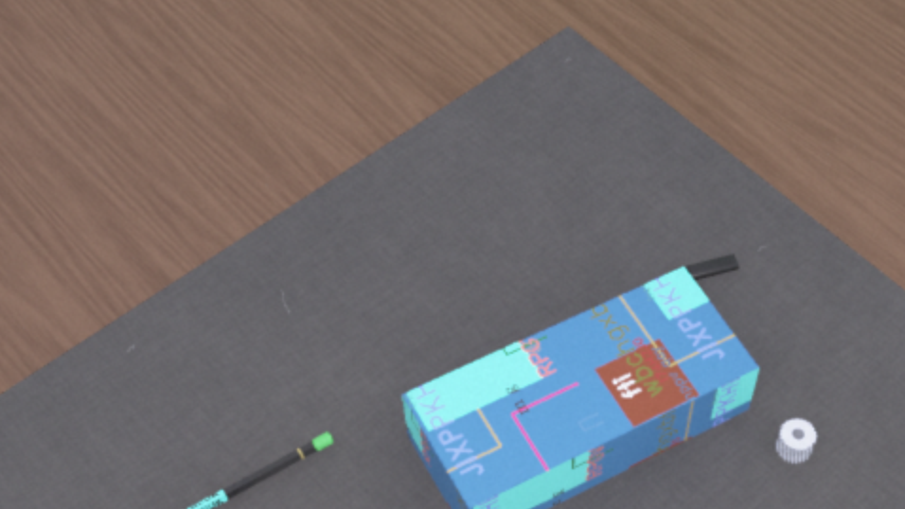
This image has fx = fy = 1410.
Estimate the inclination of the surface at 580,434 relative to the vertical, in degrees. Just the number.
90
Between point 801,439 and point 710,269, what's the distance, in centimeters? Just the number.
14.1
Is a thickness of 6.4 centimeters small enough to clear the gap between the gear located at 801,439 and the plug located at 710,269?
Yes.
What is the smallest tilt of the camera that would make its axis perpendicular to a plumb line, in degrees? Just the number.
53
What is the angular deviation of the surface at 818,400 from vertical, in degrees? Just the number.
90
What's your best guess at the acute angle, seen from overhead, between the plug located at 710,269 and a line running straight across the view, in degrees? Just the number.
16
